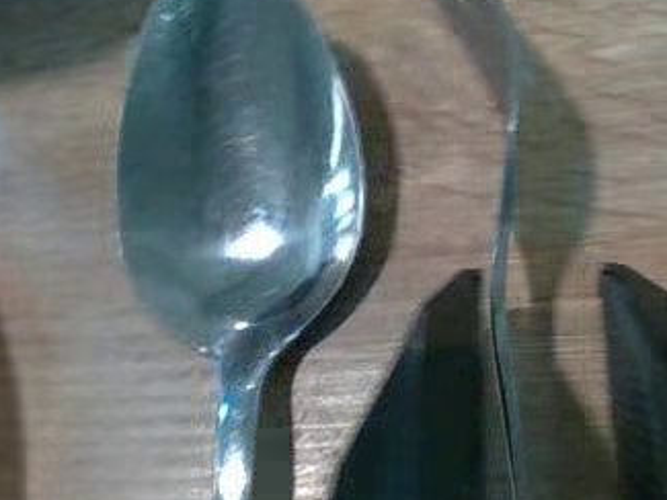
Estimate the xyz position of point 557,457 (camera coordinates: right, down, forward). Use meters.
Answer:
(0.027, 0.025, 0.100)

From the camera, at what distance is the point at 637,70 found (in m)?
0.122

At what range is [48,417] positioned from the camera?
0.134 m

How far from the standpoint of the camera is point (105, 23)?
0.543 ft

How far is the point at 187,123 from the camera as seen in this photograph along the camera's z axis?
0.411ft

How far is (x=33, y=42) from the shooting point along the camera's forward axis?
0.167m

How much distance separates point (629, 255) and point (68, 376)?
0.085 meters

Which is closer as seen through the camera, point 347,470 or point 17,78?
point 347,470

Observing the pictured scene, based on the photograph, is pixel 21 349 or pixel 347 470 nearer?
pixel 347 470

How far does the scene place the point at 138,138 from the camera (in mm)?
128

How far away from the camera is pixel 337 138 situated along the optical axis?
119mm

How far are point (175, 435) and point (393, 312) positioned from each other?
3.7 cm

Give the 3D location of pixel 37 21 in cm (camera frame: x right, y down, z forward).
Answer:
(-5.8, -4.6, 17.0)

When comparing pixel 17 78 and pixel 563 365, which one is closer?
pixel 563 365

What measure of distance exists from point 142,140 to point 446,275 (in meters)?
0.050

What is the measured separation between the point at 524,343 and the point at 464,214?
0.022 metres

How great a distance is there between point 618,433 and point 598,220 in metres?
0.041

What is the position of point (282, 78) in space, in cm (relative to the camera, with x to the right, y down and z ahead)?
(-0.7, -2.5, 11.9)

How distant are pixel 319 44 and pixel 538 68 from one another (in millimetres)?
37

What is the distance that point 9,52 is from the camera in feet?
0.546

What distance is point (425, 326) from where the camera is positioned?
101mm
